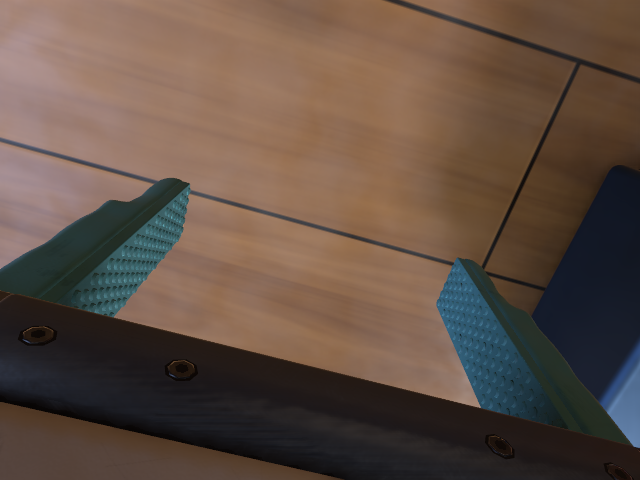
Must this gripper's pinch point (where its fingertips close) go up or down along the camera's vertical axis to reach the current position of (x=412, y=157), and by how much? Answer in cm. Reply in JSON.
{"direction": "up", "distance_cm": 4.7}

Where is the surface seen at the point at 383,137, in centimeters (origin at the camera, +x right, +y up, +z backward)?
(3.3, 5.4, -23.7)

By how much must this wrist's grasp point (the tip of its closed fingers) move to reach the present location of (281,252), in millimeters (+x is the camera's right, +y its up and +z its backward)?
(-22, -5, -77)

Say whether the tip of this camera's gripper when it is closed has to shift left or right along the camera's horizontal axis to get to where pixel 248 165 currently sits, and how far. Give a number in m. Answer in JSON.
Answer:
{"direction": "left", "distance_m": 0.038}

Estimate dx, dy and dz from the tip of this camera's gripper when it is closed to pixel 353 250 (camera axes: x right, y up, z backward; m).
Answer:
(0.020, -0.003, -0.076)

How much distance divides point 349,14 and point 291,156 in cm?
7.4

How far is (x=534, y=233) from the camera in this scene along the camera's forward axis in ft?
0.839

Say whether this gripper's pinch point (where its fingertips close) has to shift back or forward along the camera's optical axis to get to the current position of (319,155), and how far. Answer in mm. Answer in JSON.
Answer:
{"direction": "forward", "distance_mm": 55}

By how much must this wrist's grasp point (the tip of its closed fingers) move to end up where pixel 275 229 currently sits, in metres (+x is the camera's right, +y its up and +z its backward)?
(-0.025, 0.009, -0.071)

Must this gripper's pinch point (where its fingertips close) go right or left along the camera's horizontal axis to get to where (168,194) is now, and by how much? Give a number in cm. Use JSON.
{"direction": "left", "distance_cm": 5.3}

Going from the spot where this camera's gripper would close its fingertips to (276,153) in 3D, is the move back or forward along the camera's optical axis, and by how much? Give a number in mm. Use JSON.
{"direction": "forward", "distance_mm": 55}

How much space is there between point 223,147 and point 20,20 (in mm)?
112

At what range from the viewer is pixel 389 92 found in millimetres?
229

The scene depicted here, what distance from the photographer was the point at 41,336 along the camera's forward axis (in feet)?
0.210

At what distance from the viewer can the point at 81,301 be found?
0.333 feet

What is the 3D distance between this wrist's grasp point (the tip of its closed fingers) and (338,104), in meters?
0.086

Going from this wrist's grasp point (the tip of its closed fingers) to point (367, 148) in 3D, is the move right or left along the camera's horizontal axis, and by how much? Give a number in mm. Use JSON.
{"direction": "right", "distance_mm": 26}

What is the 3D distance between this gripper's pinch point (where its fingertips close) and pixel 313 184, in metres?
0.070

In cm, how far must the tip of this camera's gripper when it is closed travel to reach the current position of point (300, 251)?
7.7

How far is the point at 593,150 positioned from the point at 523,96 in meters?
0.049
